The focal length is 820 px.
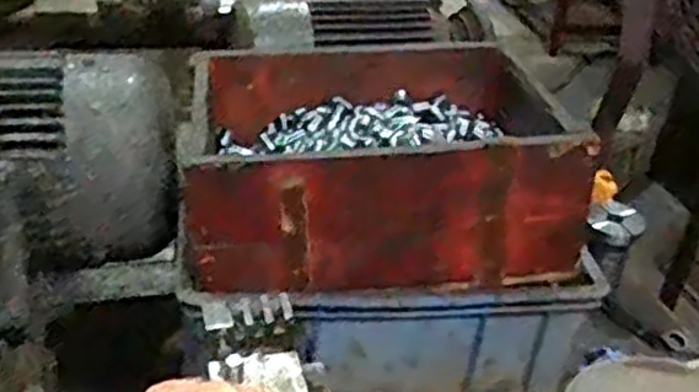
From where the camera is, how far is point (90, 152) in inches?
26.31

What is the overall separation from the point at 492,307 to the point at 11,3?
88.0cm

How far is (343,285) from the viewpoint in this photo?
72.1cm

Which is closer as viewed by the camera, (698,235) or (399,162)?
(399,162)

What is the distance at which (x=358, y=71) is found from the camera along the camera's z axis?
2.843 feet

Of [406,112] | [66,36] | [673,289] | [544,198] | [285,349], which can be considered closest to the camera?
[285,349]

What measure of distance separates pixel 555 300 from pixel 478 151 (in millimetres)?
183

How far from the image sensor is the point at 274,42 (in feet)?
3.307

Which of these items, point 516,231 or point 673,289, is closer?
point 516,231

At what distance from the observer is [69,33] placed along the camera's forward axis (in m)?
1.270

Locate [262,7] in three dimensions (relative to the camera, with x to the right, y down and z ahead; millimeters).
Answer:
(-109, -236, 1025)

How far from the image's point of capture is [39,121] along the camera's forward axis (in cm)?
67.7

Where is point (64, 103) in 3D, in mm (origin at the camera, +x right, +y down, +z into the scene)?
(-239, -77, 693)

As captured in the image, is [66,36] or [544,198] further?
[66,36]

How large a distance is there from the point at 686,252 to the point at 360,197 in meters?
1.670

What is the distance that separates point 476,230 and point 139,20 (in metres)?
0.765

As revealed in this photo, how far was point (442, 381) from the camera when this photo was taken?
0.815 metres

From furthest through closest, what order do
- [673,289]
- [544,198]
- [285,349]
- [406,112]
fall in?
[673,289]
[406,112]
[544,198]
[285,349]

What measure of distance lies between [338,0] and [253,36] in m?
0.138

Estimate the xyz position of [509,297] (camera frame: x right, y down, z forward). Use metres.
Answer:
(0.147, 0.094, 0.753)

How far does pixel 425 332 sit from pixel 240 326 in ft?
0.696

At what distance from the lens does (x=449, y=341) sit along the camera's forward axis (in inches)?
30.90

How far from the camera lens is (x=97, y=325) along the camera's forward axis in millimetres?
914
